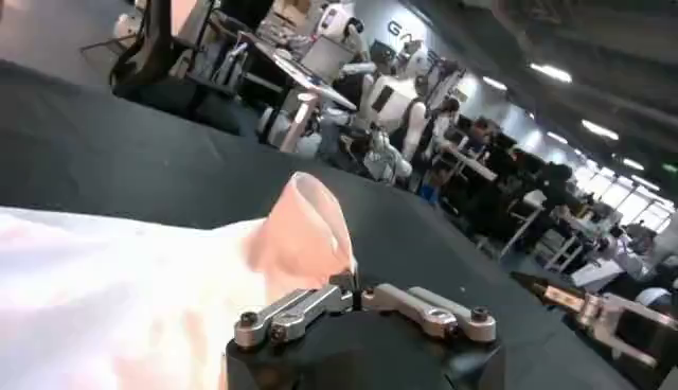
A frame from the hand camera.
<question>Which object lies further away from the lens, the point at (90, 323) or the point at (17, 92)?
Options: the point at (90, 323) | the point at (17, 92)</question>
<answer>the point at (17, 92)</answer>
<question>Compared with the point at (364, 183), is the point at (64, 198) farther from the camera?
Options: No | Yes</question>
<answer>No</answer>
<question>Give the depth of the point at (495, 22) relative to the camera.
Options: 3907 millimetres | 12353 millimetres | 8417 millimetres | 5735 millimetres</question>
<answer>5735 millimetres</answer>
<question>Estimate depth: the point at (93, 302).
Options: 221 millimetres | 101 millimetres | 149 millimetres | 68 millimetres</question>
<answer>221 millimetres</answer>
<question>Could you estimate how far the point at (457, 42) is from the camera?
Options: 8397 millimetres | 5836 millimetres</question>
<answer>5836 millimetres</answer>
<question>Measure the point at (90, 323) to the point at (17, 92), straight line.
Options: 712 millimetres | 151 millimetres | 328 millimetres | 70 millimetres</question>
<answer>328 millimetres</answer>
